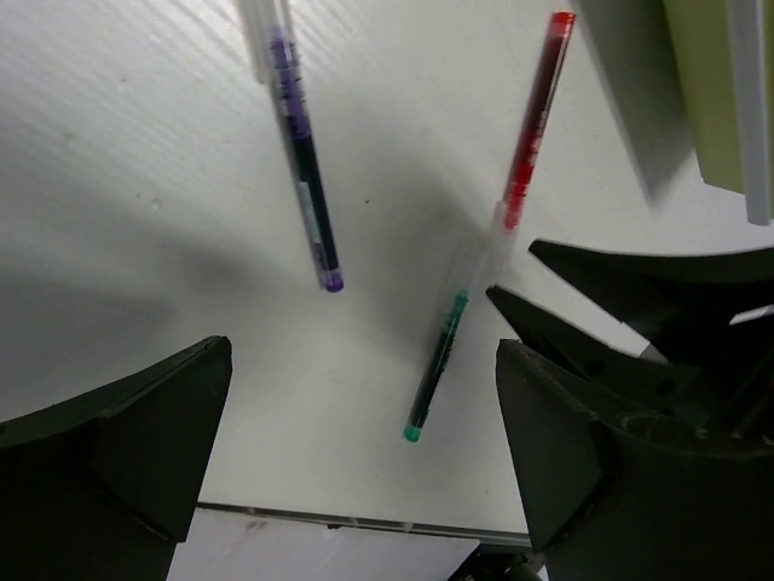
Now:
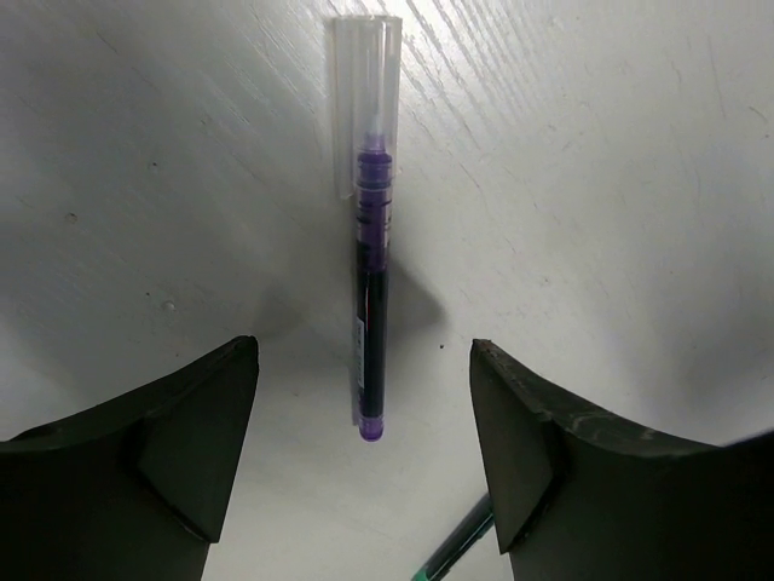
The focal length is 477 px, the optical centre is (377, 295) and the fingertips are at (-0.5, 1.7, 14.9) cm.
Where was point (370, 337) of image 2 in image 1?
[314, 194]
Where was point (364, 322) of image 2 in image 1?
[307, 182]
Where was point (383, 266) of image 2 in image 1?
[308, 132]
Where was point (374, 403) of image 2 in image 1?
[331, 255]
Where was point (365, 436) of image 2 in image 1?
[330, 289]
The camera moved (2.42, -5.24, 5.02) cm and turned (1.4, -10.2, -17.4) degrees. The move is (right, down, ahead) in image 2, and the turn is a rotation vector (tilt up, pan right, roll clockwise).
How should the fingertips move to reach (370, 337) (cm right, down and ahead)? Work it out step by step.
In image 1: (314, 194)
Lens distortion: small
With the camera's turn undone = (314, 194) rotated by (-1.4, 10.2, 17.4) degrees = (429, 205)
Disparity in y = 205 − 337 = -132 px
Pixels from centre = 205 − 295 = -90 px
Depth = (focal length × move down − pixels from centre × move ahead) ÷ disparity = (477 × (-5.24) − (-90) × 5.02) ÷ (-132) = (-2499.48 − (-451.8)) ÷ (-132) = -2047.68 ÷ (-132) = 15.5 cm
Right of the camera = (x − centre x) × depth ÷ focal length = (370 − 377) × 15.5 ÷ 477 = -0.2 cm
Down from the camera = (y − centre y) × depth ÷ focal length = (337 − 295) × 15.5 ÷ 477 = 1.4 cm
Offset = (right, down, depth) − fingertips = (-0.2, 1.4, 15.5) − (-0.5, 1.7, 14.9) = (0.3, -0.3, 0.6) cm
Would closing now pinch that exact spot? maybe
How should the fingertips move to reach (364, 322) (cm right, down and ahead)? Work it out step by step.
In image 1: (307, 182)
Lens distortion: small
With the camera's turn undone = (307, 182) rotated by (-1.4, 10.2, 17.4) degrees = (426, 192)
Disparity in y = 192 − 322 = -130 px
Pixels from centre = 192 − 295 = -103 px
Depth = (focal length × move down − pixels from centre × move ahead) ÷ disparity = (477 × (-5.24) − (-103) × 5.02) ÷ (-130) = (-2499.48 − (-517.06)) ÷ (-130) = -1982.42 ÷ (-130) = 15.2 cm
Right of the camera = (x − centre x) × depth ÷ focal length = (364 − 377) × 15.2 ÷ 477 = -0.4 cm
Down from the camera = (y − centre y) × depth ÷ focal length = (322 − 295) × 15.2 ÷ 477 = 0.9 cm
Offset = (right, down, depth) − fingertips = (-0.4, 0.9, 15.2) − (-0.5, 1.7, 14.9) = (0.1, -0.8, 0.3) cm
Would closing now pinch that exact spot? maybe
